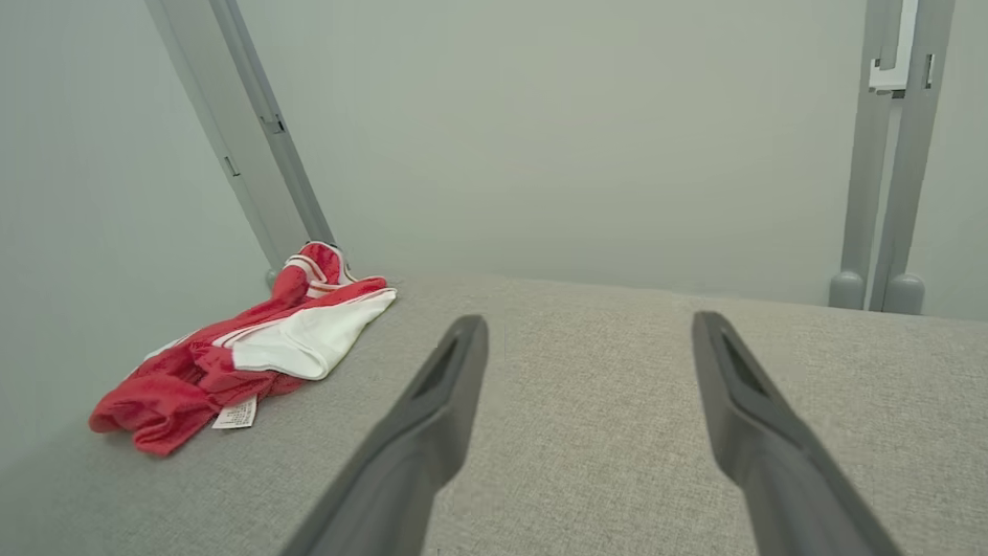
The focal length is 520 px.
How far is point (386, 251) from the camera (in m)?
1.03
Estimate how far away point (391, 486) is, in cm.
7.1
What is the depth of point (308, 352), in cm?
41.1
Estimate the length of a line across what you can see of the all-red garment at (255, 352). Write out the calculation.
True span ≈ 22.9 cm
Edge pixels: (134, 439), (357, 280)
Span in pixels = √((357 - 134)² + (439 - 280)²) = 274 px
